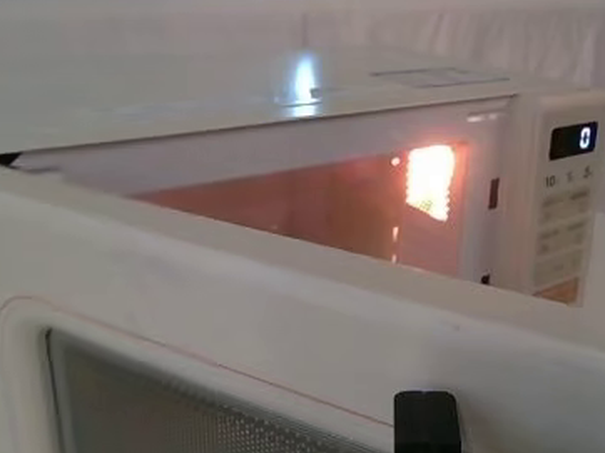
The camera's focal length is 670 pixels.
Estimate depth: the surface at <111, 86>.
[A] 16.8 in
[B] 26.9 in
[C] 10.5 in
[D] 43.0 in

[A] 16.8 in

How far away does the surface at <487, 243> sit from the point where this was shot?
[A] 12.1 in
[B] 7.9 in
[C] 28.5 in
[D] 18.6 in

[D] 18.6 in

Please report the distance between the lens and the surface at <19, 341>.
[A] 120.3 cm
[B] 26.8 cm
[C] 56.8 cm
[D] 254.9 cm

[B] 26.8 cm

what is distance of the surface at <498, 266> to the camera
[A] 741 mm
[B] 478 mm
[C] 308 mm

[B] 478 mm

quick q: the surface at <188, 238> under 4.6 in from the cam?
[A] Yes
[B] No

[B] No

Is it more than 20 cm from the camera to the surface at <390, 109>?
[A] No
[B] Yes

[B] Yes

